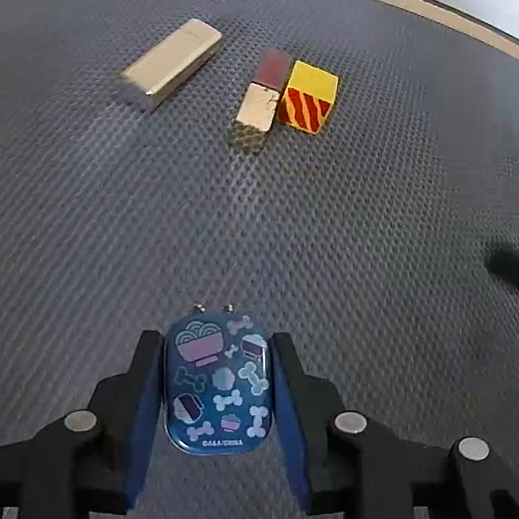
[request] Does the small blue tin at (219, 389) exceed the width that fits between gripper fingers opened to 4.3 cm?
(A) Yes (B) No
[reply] (B)
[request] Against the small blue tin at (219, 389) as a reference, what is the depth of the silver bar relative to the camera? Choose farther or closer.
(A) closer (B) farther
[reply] (B)
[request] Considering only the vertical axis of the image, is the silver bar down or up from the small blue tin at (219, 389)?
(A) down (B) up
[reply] (B)
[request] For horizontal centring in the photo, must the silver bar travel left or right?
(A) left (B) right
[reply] (B)
